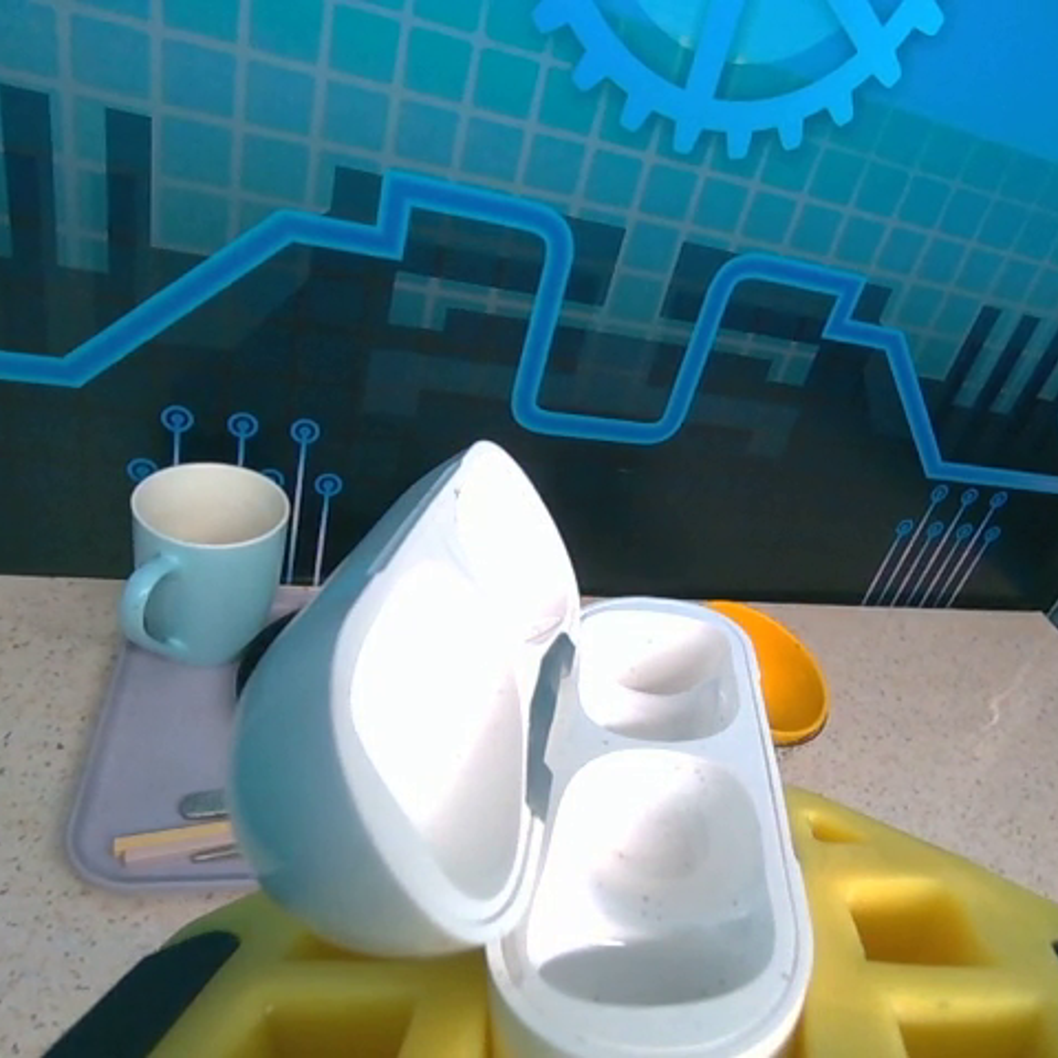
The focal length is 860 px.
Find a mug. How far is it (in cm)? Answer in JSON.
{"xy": [210, 519], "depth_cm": 51.3}
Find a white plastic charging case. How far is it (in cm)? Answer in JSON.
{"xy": [479, 761], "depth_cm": 6.3}
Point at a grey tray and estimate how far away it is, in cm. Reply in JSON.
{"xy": [159, 743], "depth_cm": 46.9}
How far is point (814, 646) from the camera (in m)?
0.739
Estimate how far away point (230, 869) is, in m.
0.424
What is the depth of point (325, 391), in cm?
53.9
